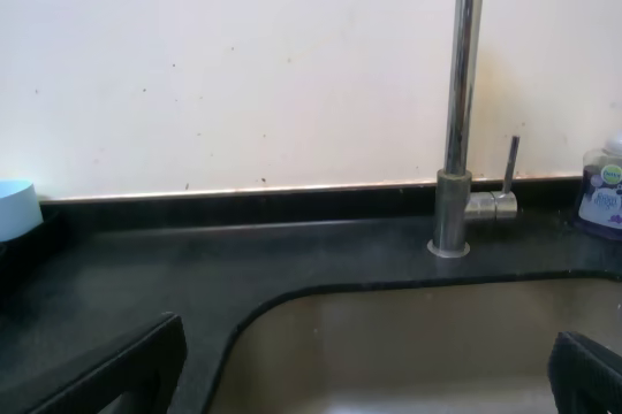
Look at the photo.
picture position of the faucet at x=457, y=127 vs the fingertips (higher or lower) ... Higher
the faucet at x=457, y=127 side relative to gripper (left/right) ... Right
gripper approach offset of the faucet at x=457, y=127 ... 13 inches
